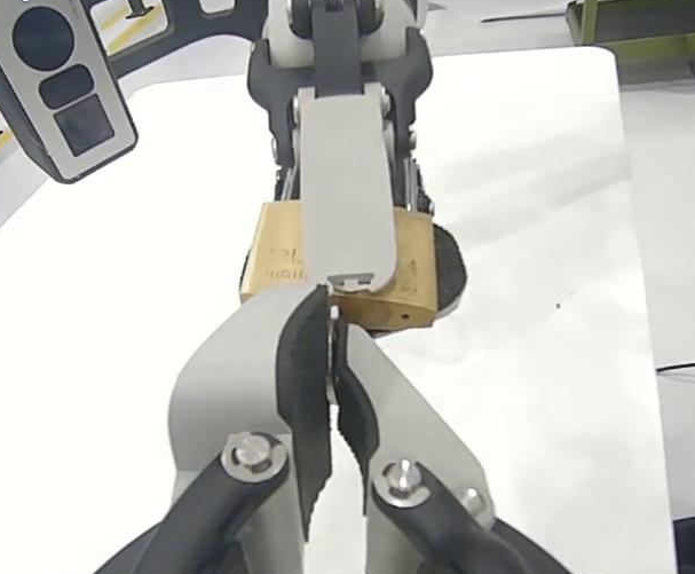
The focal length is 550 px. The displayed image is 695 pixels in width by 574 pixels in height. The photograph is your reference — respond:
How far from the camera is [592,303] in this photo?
34.5 centimetres

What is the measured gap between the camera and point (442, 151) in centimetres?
50.3

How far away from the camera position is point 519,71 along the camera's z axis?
1.917 ft

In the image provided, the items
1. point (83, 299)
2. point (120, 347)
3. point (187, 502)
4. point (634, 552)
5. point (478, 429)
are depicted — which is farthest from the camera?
point (83, 299)

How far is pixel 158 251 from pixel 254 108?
244mm

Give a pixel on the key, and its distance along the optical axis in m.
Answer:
(338, 314), 0.126 m

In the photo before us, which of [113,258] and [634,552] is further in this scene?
[113,258]

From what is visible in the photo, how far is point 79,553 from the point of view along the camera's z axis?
11.26 inches

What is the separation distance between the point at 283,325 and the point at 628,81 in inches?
78.77

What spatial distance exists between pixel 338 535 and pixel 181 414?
211mm

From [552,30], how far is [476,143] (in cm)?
191.9

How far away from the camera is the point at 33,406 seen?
1.224ft

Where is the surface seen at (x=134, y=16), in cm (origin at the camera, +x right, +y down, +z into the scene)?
(-124.5, -157.8, 329.8)

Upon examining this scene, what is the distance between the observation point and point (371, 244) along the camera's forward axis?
122 millimetres

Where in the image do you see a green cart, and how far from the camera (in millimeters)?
(687, 25), 1634 millimeters

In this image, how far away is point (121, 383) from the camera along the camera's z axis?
37.3 centimetres

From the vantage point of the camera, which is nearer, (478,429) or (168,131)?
(478,429)

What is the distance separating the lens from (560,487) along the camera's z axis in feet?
0.865

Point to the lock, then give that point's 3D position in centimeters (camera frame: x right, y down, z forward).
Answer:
[416,275], at (1.6, -0.3, 12.8)

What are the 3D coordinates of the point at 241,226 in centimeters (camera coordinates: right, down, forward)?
(-9.2, -5.2, 48.1)
